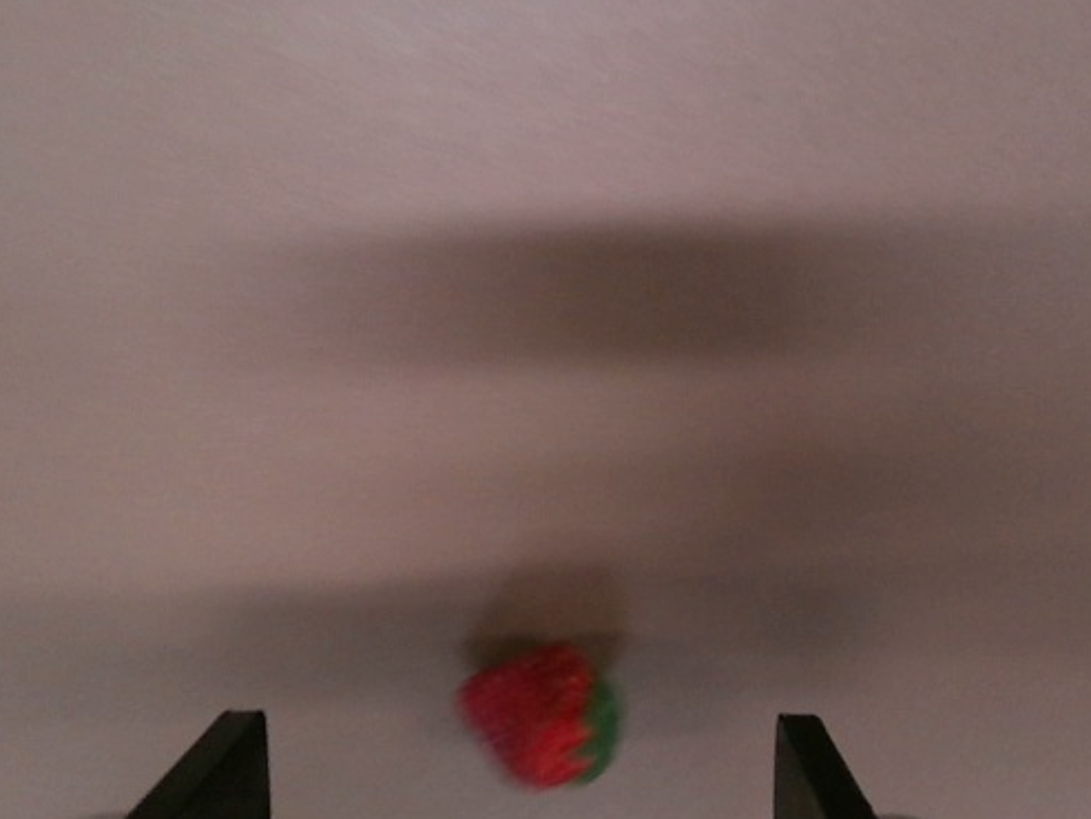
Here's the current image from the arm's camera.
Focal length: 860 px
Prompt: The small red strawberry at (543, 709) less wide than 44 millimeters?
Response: yes

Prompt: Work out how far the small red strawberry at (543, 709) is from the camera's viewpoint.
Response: about 193 millimeters

